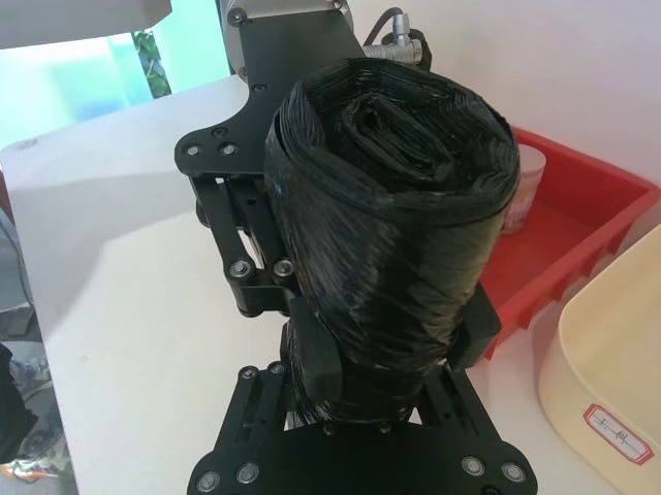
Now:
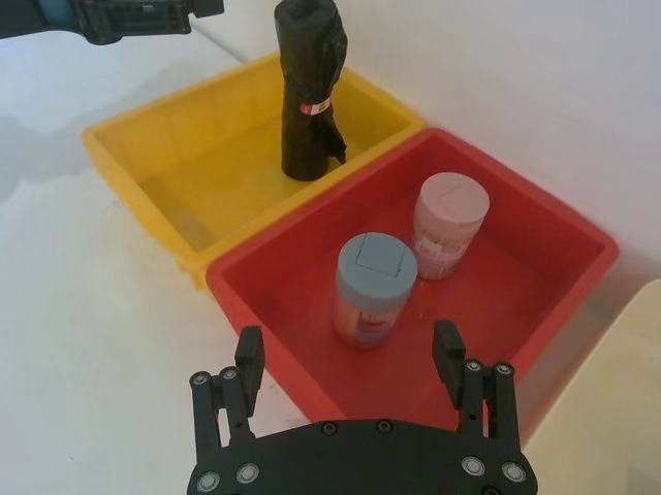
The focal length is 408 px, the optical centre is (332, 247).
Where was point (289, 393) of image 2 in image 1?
hidden
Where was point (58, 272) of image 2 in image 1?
hidden
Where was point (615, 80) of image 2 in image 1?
[637, 60]
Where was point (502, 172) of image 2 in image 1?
[557, 148]
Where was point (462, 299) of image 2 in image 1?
[529, 247]
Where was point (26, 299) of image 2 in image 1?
[198, 243]
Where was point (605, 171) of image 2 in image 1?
[641, 132]
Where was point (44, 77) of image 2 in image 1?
[200, 117]
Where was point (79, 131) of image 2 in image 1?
hidden
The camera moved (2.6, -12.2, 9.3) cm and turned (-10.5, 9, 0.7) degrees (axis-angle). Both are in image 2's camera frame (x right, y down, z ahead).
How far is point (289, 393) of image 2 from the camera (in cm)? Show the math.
Match in image 1: hidden, so can't triangulate
Depth by eye ≈ 22.5 cm
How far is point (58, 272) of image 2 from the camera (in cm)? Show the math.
Match in image 1: hidden, so can't triangulate
Depth by eye ≈ 33.2 cm
